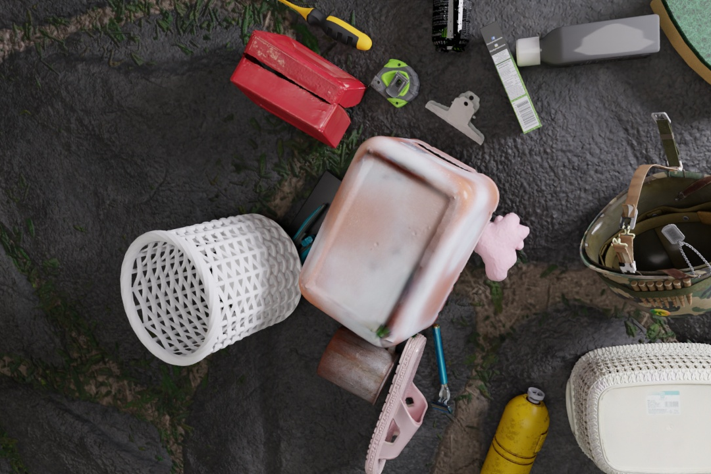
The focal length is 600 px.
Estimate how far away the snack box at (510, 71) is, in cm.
82.4
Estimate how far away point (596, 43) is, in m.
0.773
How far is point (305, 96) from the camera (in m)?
0.807
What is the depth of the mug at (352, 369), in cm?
95.0
